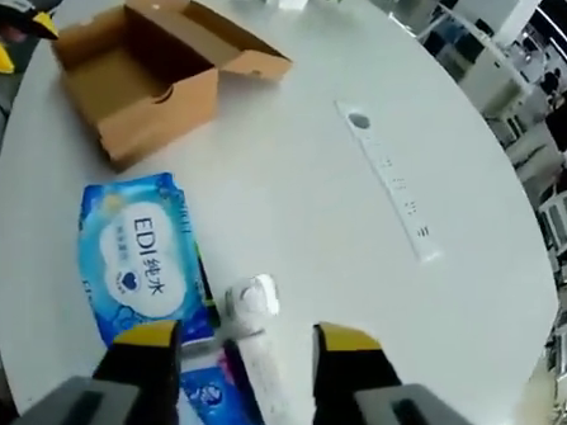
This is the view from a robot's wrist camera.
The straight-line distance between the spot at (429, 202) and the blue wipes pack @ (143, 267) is 16 in.
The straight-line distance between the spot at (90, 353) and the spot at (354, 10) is 43 in.
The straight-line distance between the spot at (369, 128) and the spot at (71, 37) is 21 in.
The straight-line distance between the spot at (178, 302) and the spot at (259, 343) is 3 in.
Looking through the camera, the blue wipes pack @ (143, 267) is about 8 in away.
